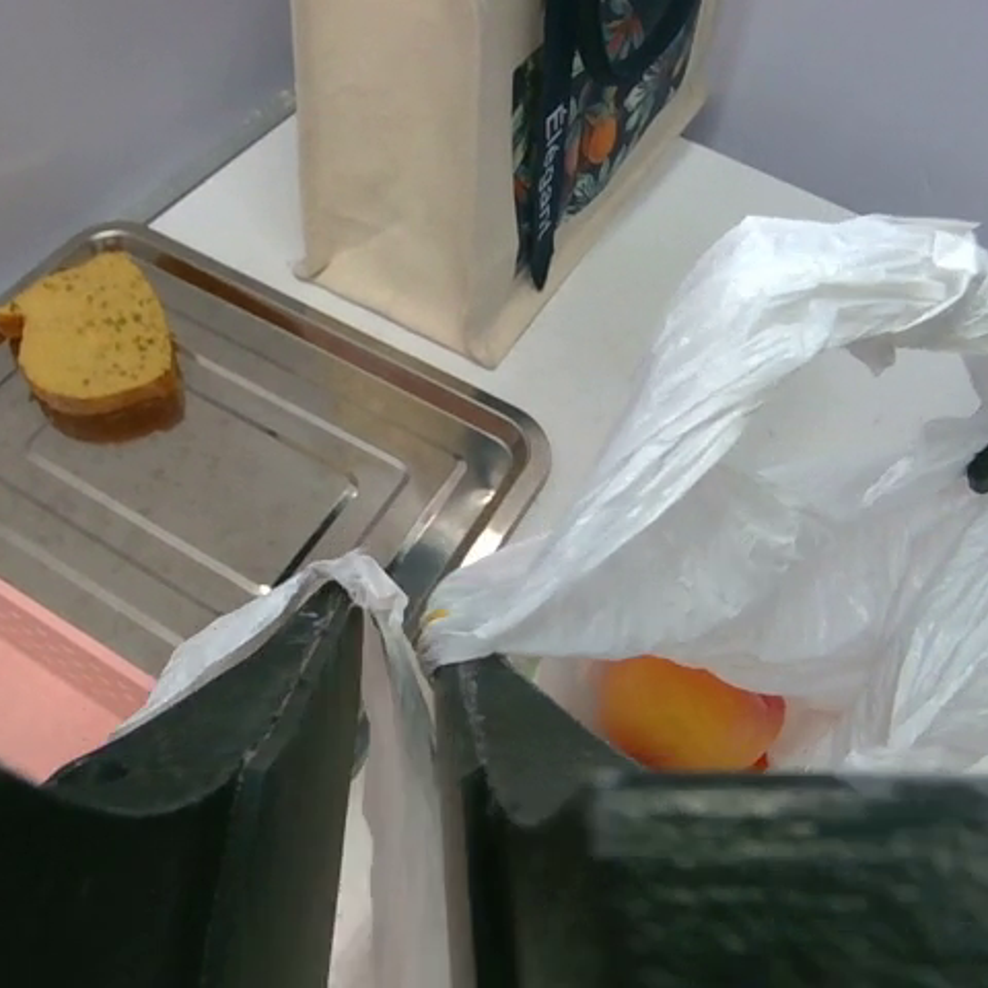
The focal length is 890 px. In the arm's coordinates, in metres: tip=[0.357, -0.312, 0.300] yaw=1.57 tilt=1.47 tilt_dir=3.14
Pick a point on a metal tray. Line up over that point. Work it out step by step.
Metal tray: at (334, 451)
Spot straight below the gripper: (396, 902)
Error right in the image ≈ -0.042 m
Error up in the image ≈ 0.238 m
Image right, in the arm's axes = (cos(yaw), sin(yaw)) = (cos(1.57), sin(1.57)) = (0.001, 1.000)
Image up, in the arm's axes = (-sin(yaw), cos(yaw)) = (-1.000, 0.001)
Move = error right × image right + error up × image up = -0.042 × (0.001, 1.000) + 0.238 × (-1.000, 0.001) = (-0.238, -0.042) m
New position = tip + move = (0.357, -0.312) + (-0.238, -0.042) = (0.119, -0.354) m
Distance to move = √((-0.238)² + (-0.042)²) = 0.242 m
Lined up already (within 0.02 m)? 0.242 ≥ 0.02, so no
